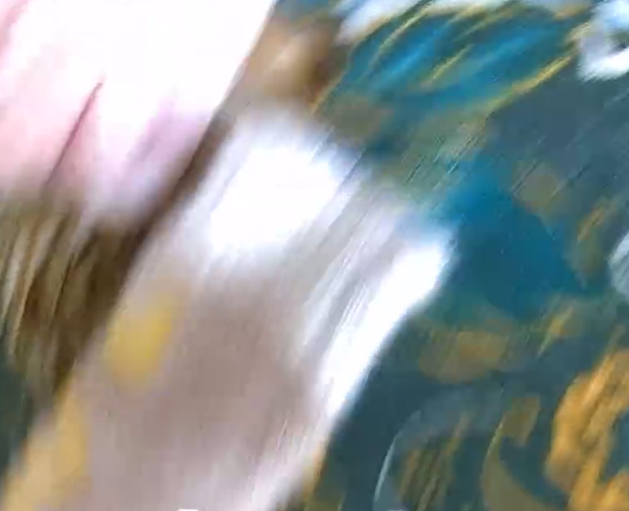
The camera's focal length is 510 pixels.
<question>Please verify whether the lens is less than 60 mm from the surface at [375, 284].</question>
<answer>no</answer>
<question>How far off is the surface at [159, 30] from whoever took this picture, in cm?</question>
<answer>about 15.9 cm</answer>
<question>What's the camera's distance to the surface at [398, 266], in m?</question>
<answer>about 0.148 m</answer>
